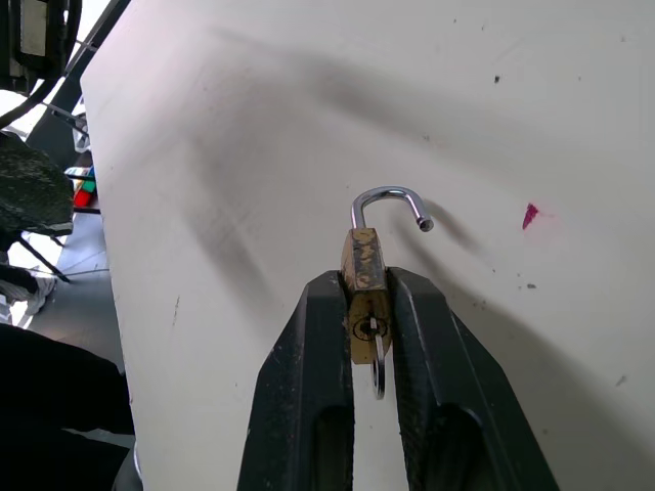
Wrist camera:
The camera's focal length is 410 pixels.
From the camera, how far is the brass padlock at pixel <364, 280>? Use cm. Digits only.
8.9
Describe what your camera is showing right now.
Two dark gripper fingers hold a worn brass padlock with an open shackle and a key in it over a smudged white table, with a grey floor and someone's dark-clothed legs off to the left.
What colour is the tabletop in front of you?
The tabletop is white.
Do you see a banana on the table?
No, there's no banana.
